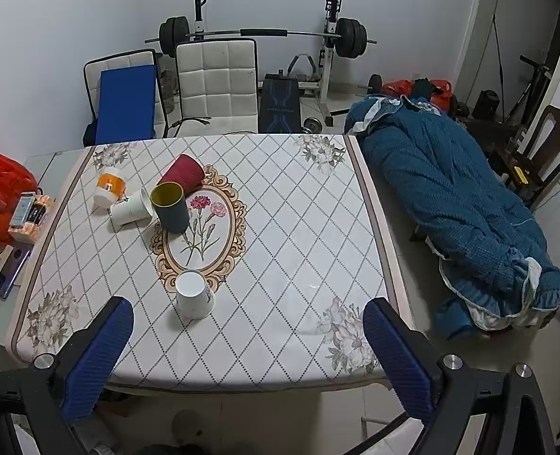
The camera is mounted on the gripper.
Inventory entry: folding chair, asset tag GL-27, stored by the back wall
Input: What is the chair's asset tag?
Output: GL-27
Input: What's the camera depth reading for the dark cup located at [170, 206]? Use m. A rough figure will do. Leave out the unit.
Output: 0.55
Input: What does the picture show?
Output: A robot gripper's view of a table with a patterned cloth and several cups on it, with chairs, a barbell and a bundled quilt around it.
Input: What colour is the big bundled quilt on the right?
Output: Blue
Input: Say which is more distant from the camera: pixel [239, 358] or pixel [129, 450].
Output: pixel [129, 450]
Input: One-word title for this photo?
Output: Tabletop
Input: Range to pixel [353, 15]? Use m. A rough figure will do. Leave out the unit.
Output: 1.93
